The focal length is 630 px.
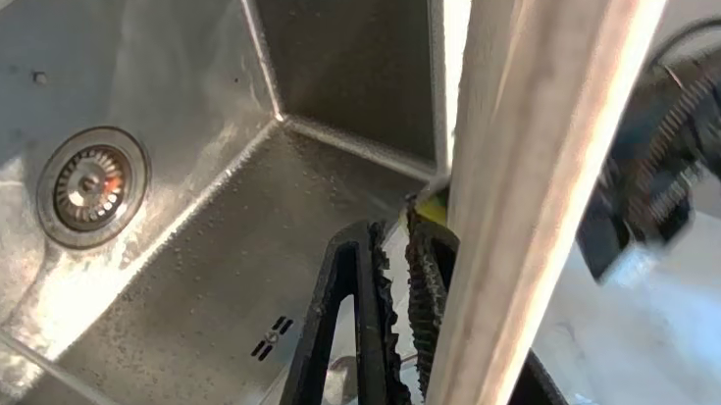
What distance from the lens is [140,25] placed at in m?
0.546

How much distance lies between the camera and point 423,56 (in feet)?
1.926

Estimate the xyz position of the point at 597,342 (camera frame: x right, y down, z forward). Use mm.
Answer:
(246, 146, 656)

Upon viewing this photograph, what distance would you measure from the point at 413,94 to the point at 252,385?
0.315m

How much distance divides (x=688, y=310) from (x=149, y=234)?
1.866 feet

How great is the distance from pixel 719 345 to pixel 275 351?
1.472 feet

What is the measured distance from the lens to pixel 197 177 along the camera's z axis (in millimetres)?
672

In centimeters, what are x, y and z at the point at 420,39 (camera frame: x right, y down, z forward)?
(5.1, -14.1, 57.3)

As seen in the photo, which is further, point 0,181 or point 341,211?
point 341,211

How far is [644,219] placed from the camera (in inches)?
13.30

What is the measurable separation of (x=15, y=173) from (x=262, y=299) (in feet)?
0.797

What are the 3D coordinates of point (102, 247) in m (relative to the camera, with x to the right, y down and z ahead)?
(-0.248, 0.043, 0.594)

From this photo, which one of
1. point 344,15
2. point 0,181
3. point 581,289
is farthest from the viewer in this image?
point 581,289

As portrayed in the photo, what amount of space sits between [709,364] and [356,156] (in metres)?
0.422

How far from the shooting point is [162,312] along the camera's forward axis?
1.992 ft

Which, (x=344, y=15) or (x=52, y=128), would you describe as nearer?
(x=52, y=128)

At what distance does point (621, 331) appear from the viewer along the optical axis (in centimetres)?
66.2

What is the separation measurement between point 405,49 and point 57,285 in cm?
38.3

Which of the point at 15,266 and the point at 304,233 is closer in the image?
the point at 15,266

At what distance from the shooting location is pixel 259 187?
0.696 meters

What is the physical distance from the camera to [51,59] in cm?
48.6

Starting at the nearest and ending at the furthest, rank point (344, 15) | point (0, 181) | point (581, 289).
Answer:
1. point (0, 181)
2. point (344, 15)
3. point (581, 289)

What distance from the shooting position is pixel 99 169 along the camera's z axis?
0.562m
